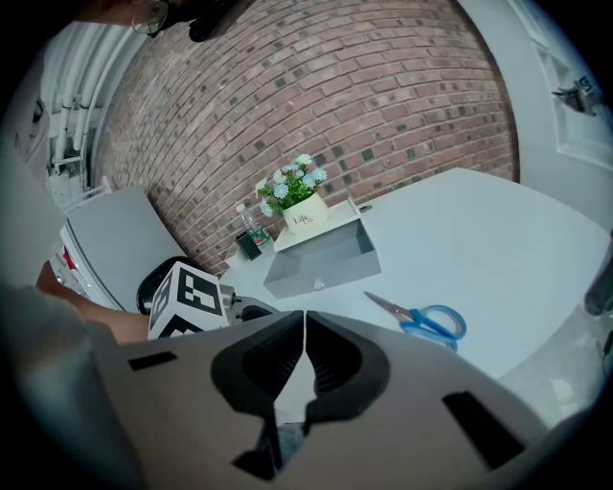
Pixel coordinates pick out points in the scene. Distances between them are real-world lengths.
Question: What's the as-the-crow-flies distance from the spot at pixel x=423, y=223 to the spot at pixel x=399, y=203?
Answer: The distance is about 6.0 in.

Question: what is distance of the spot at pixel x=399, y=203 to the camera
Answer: Maybe 16.1 in.

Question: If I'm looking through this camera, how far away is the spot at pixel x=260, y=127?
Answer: Somewhere near 18.4 in.

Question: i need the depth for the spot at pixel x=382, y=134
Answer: The spot at pixel x=382, y=134 sits about 17.1 in away.

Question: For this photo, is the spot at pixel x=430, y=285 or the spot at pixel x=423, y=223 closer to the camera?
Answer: The closer one is the spot at pixel x=430, y=285.

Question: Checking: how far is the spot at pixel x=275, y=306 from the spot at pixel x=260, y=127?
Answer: Best guess: 25.0 in.

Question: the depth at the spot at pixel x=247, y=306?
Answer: Maybe 7.9 in.

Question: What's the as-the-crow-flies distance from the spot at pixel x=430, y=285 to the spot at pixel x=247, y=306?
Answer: Just about 10.9 in.

